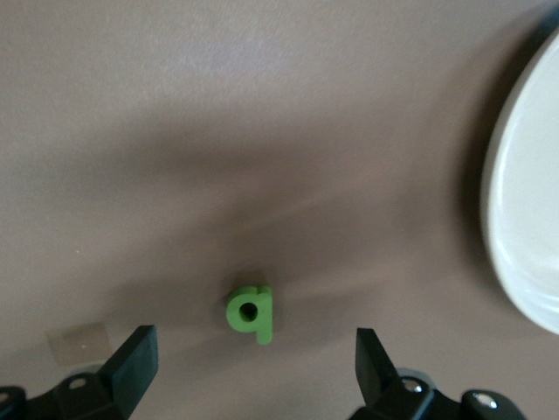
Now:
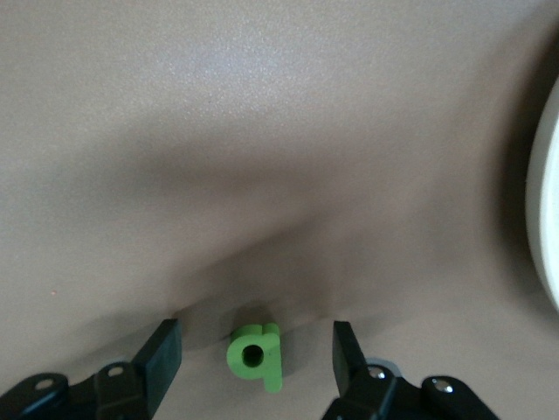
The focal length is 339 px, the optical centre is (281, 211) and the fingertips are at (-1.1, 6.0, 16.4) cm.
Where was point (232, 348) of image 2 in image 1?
[231, 305]
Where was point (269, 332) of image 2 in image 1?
[263, 292]
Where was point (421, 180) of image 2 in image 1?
[397, 170]
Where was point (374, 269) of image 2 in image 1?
[354, 243]
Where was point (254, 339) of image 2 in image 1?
[250, 298]
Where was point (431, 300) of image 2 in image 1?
[400, 272]
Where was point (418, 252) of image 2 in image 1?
[392, 230]
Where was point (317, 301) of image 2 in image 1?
[306, 268]
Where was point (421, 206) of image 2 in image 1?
[396, 191]
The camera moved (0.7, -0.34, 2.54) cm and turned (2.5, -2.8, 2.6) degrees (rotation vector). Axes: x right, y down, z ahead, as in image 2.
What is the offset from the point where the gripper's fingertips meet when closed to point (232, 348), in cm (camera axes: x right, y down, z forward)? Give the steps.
Same point in image 1: (231, 305)
Lens distortion: small
With the camera's turn undone = (231, 305) rotated by (-2.5, 2.8, -2.6) degrees = (252, 322)
Shift in y = 322 - 348 = -26 px
Pixels from centre = 322 - 211 = 111 px
Depth = (focal length × move down - pixels from centre × move ahead) / shift = (339 × (-0.34) - 111 × 2.54) / (-26) = (-115.26 - 281.94) / (-26) = -397.2 / (-26) = 15.3 cm
Right of the camera = (x - centre x) × depth / focal length = (232 - 281) × 15.3 / 339 = -2.2 cm
Down from the camera = (y - centre y) × depth / focal length = (348 - 211) × 15.3 / 339 = 6.2 cm
From the fingertips = (right, down, depth) - fingertips = (-2.2, 6.2, 15.3) - (-1.1, 6.0, 16.4) = (-1.1, 0.2, -1.1) cm
Between the fingers? yes
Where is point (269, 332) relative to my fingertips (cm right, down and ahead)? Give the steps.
Same point in image 1: (263, 292)
Lens distortion: small
With the camera's turn undone = (263, 292) rotated by (-2.5, 2.8, -2.6) degrees = (284, 308)
Shift in y = 308 - 332 = -24 px
Pixels from centre = 308 - 211 = 97 px
Depth = (focal length × move down - pixels from centre × move ahead) / shift = (339 × (-0.34) - 97 × 2.54) / (-24) = (-115.26 - 246.38) / (-24) = -361.64 / (-24) = 15.1 cm
Right of the camera = (x - centre x) × depth / focal length = (269 - 281) × 15.1 / 339 = -0.5 cm
Down from the camera = (y - centre y) × depth / focal length = (332 - 211) × 15.1 / 339 = 5.4 cm
From the fingertips = (right, down, depth) - fingertips = (-0.5, 5.4, 15.1) - (-1.1, 6.0, 16.4) = (0.6, -0.6, -1.3) cm
Between the fingers? yes
